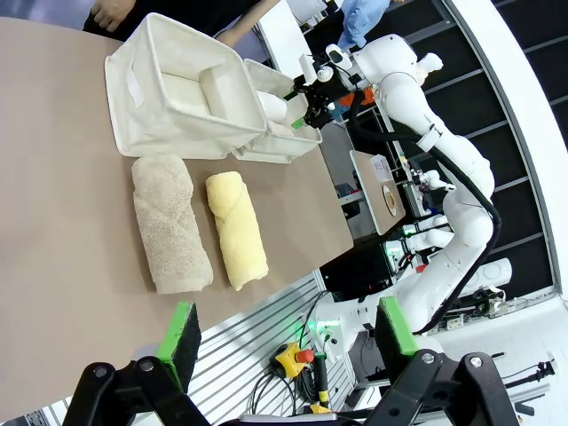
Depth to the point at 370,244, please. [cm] roughly 199.3 centimetres
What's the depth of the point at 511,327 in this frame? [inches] roughly 123.8 inches
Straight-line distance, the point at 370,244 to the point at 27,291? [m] roughly 1.908 metres
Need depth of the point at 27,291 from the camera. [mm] roughly 292 millimetres
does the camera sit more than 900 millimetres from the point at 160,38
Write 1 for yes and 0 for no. 0
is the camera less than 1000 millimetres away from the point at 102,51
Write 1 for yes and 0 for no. 1
